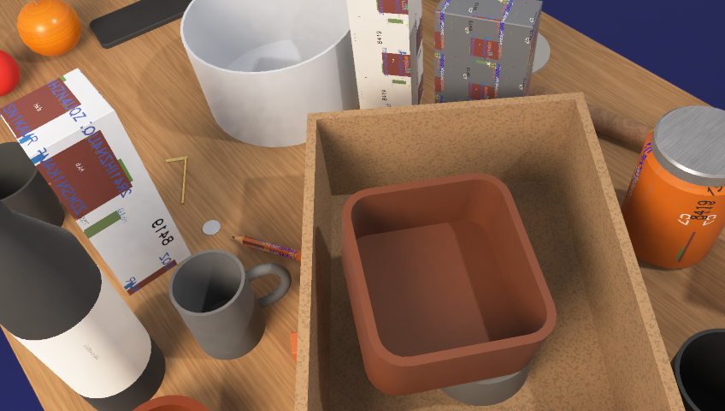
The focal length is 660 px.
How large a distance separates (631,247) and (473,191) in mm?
133

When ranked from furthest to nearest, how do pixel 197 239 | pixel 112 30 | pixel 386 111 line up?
pixel 112 30
pixel 197 239
pixel 386 111

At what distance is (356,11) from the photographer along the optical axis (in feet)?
2.15

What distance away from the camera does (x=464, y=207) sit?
1.921ft

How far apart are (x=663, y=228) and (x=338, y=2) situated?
45.1 cm

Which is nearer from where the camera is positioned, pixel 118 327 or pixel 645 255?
pixel 118 327

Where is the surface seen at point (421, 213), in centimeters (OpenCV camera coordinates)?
(5.2, 0.7, 57.9)

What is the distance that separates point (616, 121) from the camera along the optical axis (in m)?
0.72

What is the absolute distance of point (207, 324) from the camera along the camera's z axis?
561mm

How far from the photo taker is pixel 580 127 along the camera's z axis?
60.5 centimetres

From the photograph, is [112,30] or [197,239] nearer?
[197,239]

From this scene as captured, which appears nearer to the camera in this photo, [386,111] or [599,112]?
[386,111]

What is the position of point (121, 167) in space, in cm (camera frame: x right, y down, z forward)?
(-20.5, -3.2, 56.6)

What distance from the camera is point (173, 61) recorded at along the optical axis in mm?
890

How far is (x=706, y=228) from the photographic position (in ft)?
1.89

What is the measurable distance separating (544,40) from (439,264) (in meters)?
0.41

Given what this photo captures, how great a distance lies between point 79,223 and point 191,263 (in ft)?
0.33

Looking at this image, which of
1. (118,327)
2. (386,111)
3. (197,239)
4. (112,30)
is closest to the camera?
(118,327)

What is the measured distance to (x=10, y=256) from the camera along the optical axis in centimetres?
42.9

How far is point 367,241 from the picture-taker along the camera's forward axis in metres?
0.59

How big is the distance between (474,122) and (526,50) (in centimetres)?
8.1

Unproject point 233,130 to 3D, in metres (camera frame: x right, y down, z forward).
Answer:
(-0.151, -0.088, 0.779)

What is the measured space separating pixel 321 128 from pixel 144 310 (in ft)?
0.82
